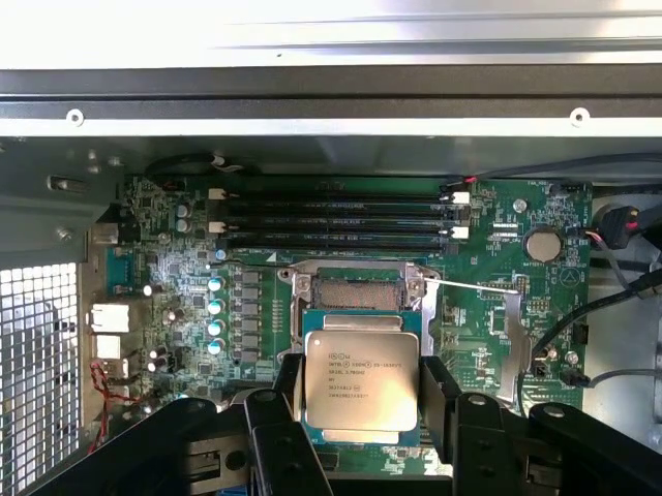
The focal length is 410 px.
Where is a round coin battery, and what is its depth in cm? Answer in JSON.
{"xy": [542, 244], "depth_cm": 25.0}
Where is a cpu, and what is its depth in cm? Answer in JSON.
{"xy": [359, 382], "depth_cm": 14.2}
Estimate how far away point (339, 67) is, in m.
0.107
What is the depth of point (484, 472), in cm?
7.5
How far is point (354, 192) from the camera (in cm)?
26.1
